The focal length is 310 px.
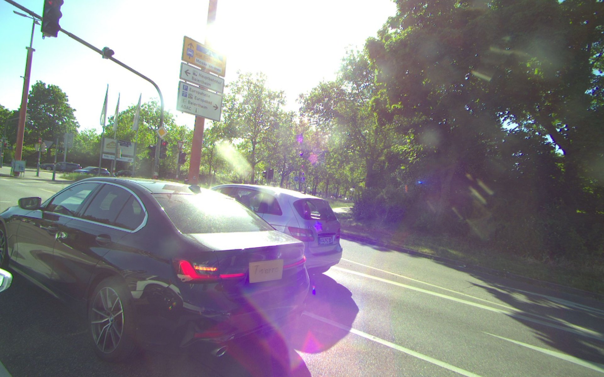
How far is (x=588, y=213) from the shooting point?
13.2 metres

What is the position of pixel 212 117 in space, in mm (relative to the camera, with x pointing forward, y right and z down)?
(13534, -3944, -3342)

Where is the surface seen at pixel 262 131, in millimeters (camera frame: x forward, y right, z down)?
(32520, -4276, -6606)

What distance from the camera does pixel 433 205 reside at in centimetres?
1473

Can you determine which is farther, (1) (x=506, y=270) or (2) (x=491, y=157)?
(2) (x=491, y=157)

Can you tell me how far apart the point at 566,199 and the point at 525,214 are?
9.47 feet

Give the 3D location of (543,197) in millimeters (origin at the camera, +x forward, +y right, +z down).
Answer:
(12735, 9833, 31)

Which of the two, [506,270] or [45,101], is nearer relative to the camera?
[506,270]

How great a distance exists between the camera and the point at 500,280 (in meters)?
8.54

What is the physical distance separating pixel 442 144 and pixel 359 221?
281 inches

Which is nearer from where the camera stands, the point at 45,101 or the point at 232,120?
the point at 232,120

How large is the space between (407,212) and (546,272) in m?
7.06

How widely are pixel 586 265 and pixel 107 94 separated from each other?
4003cm

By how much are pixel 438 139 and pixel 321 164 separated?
1932 cm

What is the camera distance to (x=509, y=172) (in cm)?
1528

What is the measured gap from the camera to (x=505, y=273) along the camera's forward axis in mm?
9117

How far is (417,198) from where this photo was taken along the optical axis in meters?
16.5

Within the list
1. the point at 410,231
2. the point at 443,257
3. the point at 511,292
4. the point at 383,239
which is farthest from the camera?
the point at 410,231

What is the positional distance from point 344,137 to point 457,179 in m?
14.8

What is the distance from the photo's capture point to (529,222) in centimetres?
1156

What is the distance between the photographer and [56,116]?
5856cm

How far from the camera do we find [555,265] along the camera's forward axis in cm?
1037

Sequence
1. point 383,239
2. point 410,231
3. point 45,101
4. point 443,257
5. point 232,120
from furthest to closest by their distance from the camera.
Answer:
point 45,101, point 232,120, point 410,231, point 383,239, point 443,257
